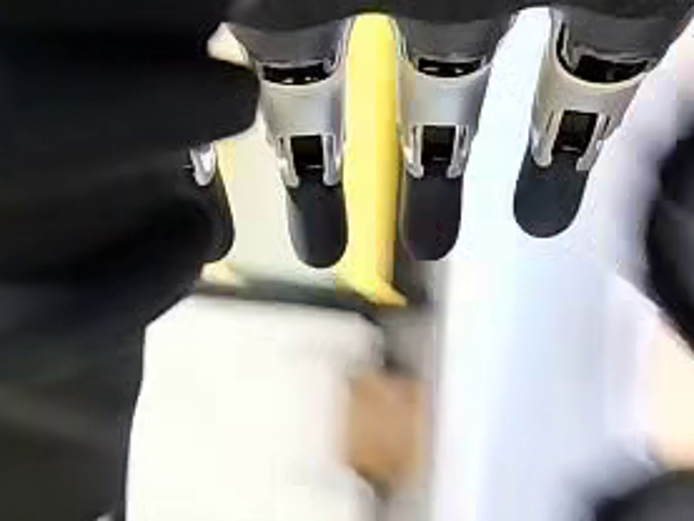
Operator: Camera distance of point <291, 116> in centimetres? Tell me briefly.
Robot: 14.1cm.
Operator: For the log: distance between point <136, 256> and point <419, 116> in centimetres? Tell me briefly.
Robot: Just about 9.1cm.
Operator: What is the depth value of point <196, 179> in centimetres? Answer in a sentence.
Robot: It's roughly 7.1cm from the lens.
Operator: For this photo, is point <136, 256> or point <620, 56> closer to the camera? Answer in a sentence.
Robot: Point <136, 256> is nearer.
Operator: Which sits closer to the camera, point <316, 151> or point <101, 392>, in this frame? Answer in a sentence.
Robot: Point <101, 392> is closest.
